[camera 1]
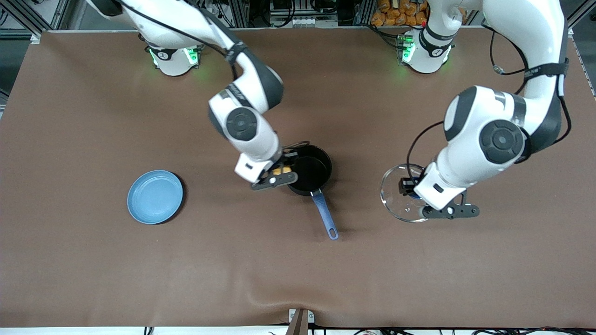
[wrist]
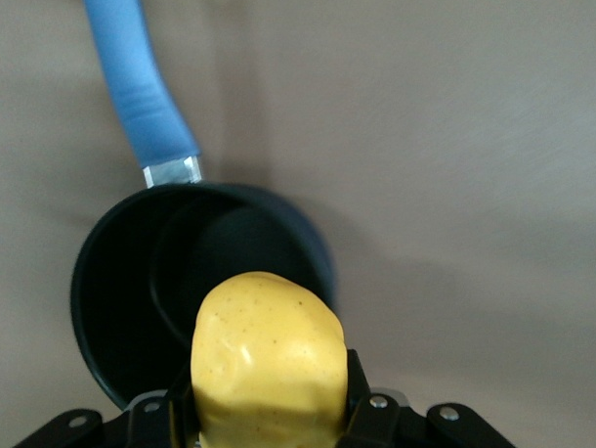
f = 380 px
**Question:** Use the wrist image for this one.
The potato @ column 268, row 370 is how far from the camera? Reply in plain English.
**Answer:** 118 millimetres or so.

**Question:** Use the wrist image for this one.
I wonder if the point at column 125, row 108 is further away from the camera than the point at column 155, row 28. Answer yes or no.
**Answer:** no

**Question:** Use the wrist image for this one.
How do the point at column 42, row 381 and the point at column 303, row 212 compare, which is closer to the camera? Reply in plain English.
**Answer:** The point at column 303, row 212 is the nearer one.

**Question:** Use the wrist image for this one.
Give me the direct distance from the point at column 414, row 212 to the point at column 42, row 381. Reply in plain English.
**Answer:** 383 millimetres or so.

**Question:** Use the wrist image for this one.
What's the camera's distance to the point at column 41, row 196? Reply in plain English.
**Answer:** Somewhere near 333 millimetres.

